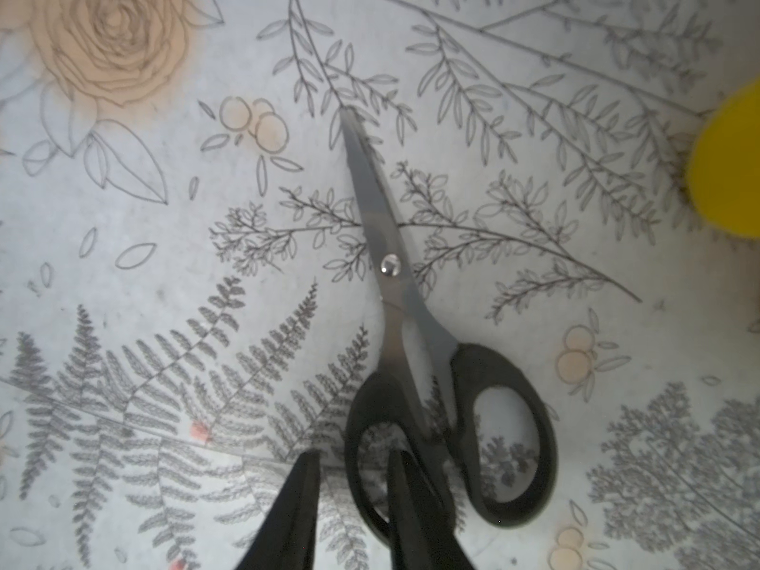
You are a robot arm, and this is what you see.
- Before grasping the yellow plush at (731, 195), does the gripper need to go left?
= no
- Q: how far are the fingertips from the dark blue scissors at (471, 368) in millimeters? Just the number.
= 44
- Based on the hand-eye camera, up or down to aim at the yellow plush at (731, 195)?
= up
- What's the z-distance of the yellow plush at (731, 195) from the camera in millimeters? Just the number.
= 76
